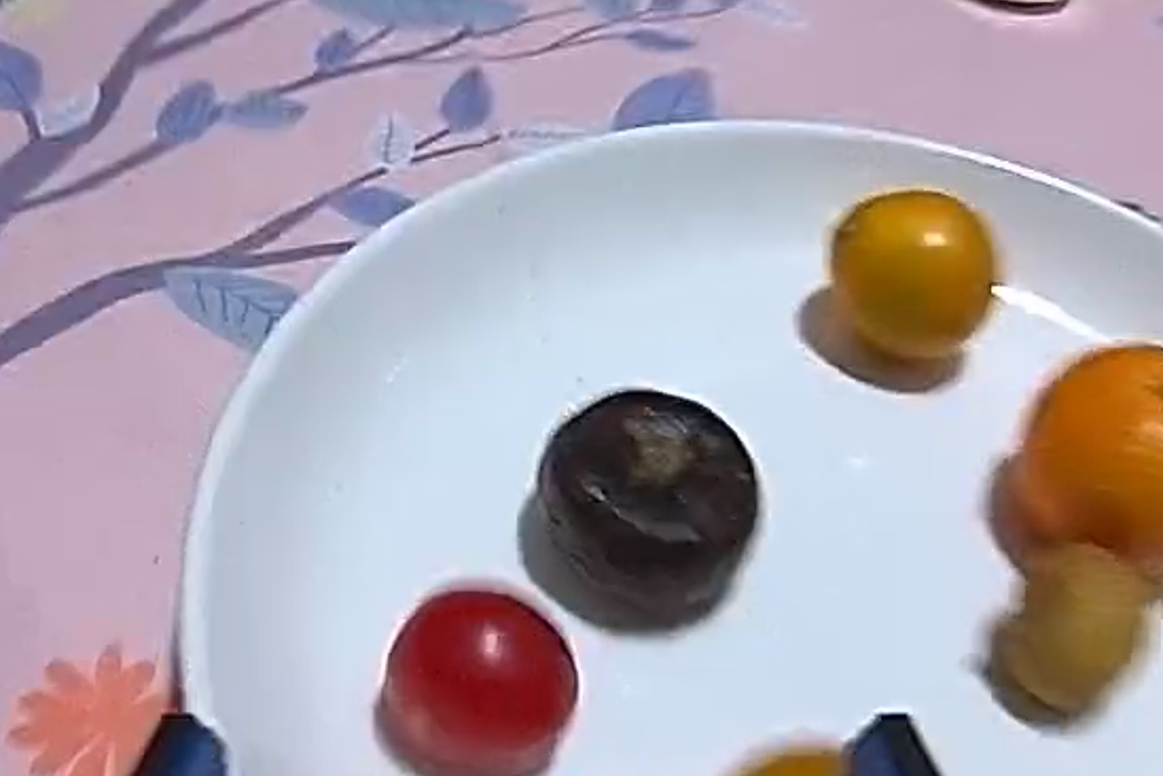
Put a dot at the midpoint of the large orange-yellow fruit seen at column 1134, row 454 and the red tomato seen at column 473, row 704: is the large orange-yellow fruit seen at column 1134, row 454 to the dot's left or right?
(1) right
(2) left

1

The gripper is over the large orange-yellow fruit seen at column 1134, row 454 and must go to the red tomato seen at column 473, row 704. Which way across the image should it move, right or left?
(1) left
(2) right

1

